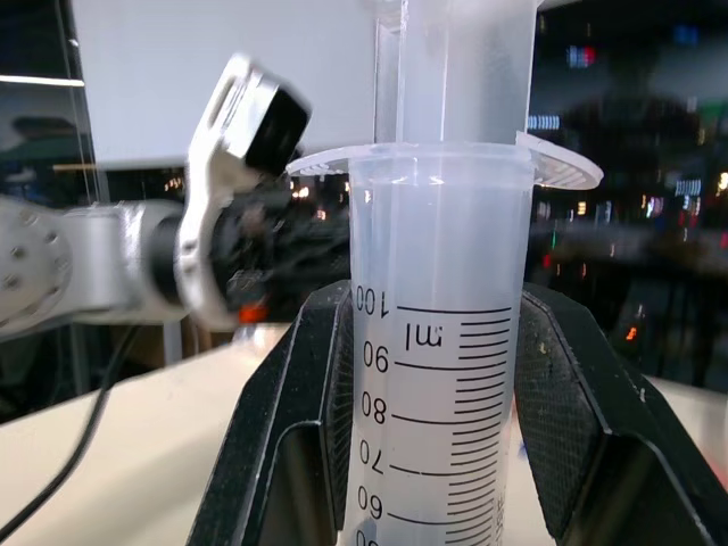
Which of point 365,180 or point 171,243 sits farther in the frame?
point 171,243

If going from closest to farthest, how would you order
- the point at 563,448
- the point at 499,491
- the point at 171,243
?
the point at 563,448 → the point at 499,491 → the point at 171,243

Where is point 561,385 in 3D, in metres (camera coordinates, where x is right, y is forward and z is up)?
(0.030, 0.066, -0.016)

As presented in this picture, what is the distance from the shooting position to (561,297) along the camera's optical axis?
3.09 inches

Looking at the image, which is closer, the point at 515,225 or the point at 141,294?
the point at 515,225

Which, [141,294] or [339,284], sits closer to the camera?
[339,284]

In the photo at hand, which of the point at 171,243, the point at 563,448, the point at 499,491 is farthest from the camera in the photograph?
the point at 171,243

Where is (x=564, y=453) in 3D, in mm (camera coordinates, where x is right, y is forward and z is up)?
(30, 64, -26)

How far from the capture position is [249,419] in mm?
61

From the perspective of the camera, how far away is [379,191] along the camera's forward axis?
7.8cm

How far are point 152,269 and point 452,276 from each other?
174 millimetres

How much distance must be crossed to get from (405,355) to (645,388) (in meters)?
0.035

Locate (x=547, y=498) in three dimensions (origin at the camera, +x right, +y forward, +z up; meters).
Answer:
(0.030, 0.069, -0.035)

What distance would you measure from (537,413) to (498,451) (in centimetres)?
1.6

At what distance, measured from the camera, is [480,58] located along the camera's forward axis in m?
0.074

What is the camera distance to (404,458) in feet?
0.268

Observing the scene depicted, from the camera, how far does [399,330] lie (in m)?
0.078

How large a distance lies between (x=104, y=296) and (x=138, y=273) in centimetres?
1.9

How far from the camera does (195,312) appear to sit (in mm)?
202

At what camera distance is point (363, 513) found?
0.288 feet

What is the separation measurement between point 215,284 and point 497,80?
0.146 metres

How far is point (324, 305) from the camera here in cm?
8.0

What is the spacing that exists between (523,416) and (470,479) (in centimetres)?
1.5
